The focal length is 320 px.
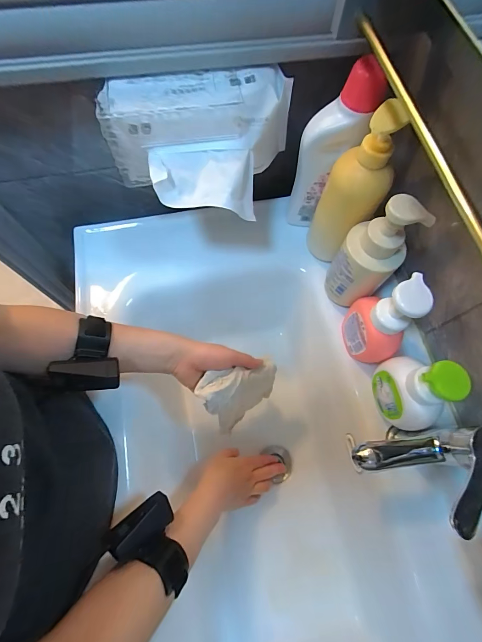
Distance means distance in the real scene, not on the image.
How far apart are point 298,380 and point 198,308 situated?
0.767 ft

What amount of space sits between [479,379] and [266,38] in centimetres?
47.4

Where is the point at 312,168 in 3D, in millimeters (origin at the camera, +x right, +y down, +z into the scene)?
(101, -216, 448)

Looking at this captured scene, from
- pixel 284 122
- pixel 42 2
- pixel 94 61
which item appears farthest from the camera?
pixel 284 122

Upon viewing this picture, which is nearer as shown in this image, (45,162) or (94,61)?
(94,61)

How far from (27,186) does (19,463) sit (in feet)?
1.584

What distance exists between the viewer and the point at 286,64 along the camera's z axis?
15.61 inches

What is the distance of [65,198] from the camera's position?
570 mm

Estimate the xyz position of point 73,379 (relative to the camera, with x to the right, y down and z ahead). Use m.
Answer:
(-0.180, 0.063, 0.339)

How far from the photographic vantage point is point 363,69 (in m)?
0.343

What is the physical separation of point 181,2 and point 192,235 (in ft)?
0.983

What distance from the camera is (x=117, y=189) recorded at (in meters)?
0.577

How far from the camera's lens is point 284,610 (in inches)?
19.07

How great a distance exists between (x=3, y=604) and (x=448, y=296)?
1.648ft

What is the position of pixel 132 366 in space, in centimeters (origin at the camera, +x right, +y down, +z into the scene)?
(-13.9, 5.9, 40.7)

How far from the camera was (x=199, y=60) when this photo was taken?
0.377m

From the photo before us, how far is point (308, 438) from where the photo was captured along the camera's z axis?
0.581 meters

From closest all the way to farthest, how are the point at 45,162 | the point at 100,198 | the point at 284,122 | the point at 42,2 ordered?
1. the point at 42,2
2. the point at 284,122
3. the point at 45,162
4. the point at 100,198

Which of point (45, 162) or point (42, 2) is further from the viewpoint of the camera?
point (45, 162)

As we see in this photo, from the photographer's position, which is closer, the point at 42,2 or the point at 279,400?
the point at 42,2

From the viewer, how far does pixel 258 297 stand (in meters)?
0.579

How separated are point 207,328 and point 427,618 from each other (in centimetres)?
53.7

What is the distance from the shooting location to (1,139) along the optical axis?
443 millimetres
